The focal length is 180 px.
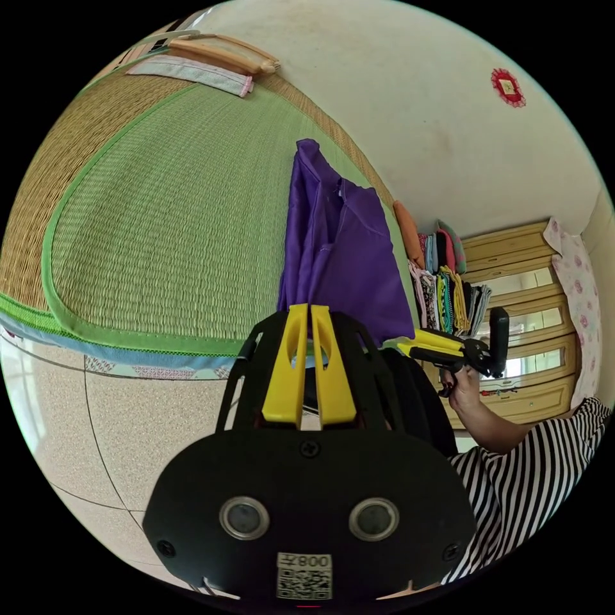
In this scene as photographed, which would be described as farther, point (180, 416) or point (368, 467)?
point (180, 416)

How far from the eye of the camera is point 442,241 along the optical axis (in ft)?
3.30

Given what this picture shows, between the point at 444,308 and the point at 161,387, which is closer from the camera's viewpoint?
the point at 161,387

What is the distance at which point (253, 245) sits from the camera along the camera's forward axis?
0.18 m

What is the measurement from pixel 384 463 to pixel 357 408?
25 millimetres

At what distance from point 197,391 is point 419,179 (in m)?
1.47

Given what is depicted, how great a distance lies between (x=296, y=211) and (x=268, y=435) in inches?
9.47

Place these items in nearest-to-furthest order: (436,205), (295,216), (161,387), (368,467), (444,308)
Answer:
1. (368,467)
2. (295,216)
3. (161,387)
4. (444,308)
5. (436,205)

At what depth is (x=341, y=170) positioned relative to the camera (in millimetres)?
412

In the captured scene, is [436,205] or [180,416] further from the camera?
[436,205]

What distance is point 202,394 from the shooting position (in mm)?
515

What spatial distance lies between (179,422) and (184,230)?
2.061 ft

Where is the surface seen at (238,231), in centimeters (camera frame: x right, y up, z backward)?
(-7.5, 8.4, -17.1)

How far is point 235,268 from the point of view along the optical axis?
0.532 feet

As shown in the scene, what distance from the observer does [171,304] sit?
115mm

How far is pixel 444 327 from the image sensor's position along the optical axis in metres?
0.70

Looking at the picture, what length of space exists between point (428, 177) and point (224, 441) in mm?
1264

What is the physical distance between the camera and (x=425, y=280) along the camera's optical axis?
0.79m

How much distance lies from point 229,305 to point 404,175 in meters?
1.13

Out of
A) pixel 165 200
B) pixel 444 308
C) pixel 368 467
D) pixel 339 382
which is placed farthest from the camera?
pixel 444 308

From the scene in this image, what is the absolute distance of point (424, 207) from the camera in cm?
95.1

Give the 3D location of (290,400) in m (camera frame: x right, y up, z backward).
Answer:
(-0.007, -0.035, -0.066)

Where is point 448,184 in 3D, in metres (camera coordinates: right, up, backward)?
(0.837, 0.764, -0.711)
